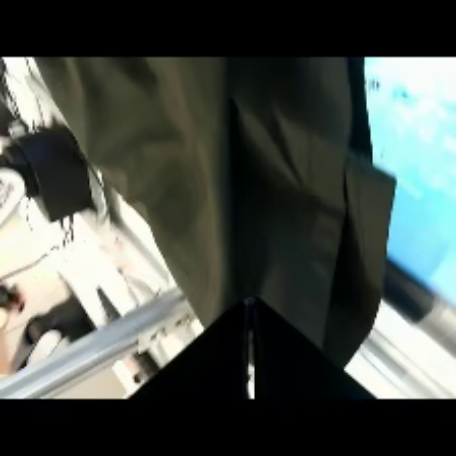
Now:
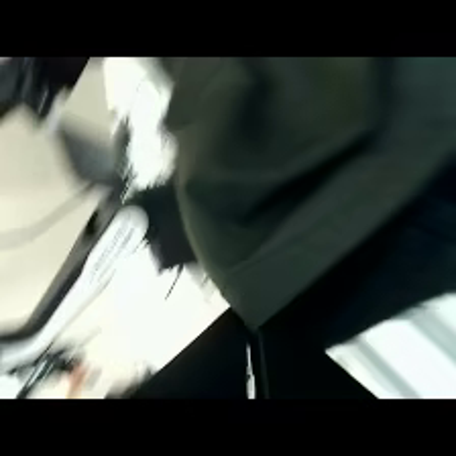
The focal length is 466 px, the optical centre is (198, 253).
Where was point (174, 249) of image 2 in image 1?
[63, 199]
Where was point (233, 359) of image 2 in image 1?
on the gripper
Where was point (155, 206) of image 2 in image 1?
[36, 156]
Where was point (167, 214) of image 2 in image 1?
[51, 164]
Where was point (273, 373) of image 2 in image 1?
on the gripper
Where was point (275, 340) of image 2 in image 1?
on the gripper
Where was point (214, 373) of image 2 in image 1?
on the gripper
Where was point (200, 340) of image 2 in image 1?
on the gripper
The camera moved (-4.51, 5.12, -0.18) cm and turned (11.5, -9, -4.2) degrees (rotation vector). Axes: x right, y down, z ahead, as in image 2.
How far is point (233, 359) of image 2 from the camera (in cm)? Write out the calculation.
In image 1: it moves with the camera, so can't triangulate
Estimated depth ≈ 12.3 cm
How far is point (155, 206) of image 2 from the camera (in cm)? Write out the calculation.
In image 1: (36, 156)
Lens distortion: small
With the camera's turn undone = (36, 156) rotated by (-11.5, 9, 4.2) degrees = (121, 245)
Disparity in y = 245 - 206 = 39 px
Pixels from centre = 245 - 253 = -8 px
Depth = (focal length * move down - pixels from centre * move ahead) / disparity = (466 * 5.12 - (-8) * (-0.18)) / 39 = (2385.92 - 1.44) / 39 = 2384.48 / 39 = 61.1 cm
